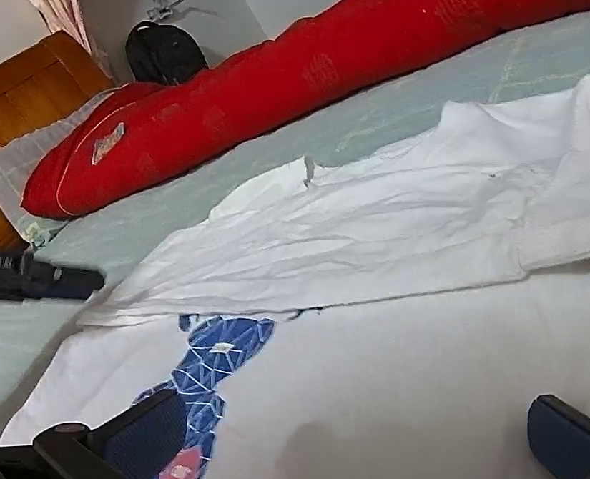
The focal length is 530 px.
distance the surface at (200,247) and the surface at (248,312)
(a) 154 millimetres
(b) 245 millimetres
a
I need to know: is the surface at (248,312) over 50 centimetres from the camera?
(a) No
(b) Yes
a
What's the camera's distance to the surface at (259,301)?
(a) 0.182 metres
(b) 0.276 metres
b
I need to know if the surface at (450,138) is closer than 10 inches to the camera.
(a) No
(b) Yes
a
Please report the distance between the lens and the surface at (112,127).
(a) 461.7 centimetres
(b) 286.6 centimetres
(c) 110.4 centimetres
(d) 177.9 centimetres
c
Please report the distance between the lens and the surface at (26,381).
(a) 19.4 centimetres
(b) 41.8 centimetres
b
